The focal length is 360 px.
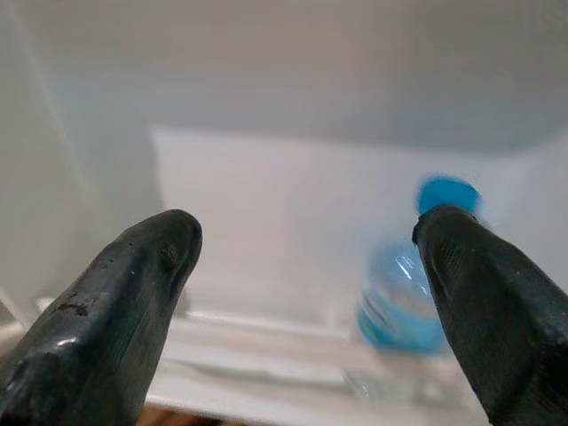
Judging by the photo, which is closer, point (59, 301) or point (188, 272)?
point (59, 301)

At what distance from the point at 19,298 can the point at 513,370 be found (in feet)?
0.92

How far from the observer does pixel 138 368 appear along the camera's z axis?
0.07 meters

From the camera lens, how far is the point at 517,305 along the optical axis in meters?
0.06

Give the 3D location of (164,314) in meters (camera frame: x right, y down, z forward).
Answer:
(-0.025, 0.022, 0.076)

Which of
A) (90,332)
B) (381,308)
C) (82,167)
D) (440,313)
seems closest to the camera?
(90,332)

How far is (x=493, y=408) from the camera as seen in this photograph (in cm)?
6.7

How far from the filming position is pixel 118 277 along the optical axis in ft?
0.21

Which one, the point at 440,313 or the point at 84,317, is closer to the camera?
the point at 84,317

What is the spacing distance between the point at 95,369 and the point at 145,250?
0.02m

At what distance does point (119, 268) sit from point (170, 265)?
0.01 metres

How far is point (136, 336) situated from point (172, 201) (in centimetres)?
22.4

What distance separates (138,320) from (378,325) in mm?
167

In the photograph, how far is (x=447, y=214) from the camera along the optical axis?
0.300 feet

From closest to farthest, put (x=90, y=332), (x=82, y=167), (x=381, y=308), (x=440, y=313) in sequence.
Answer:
(x=90, y=332) < (x=440, y=313) < (x=381, y=308) < (x=82, y=167)

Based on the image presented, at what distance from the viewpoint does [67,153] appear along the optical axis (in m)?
0.27

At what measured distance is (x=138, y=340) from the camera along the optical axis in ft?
0.21

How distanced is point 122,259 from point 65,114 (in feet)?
0.76

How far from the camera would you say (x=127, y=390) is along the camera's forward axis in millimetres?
64

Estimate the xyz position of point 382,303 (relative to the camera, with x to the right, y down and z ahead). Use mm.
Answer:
(55, 52, 198)

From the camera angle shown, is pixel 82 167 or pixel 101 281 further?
pixel 82 167

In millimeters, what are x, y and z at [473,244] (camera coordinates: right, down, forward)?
(41, 7, 76)

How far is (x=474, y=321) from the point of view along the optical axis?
73mm
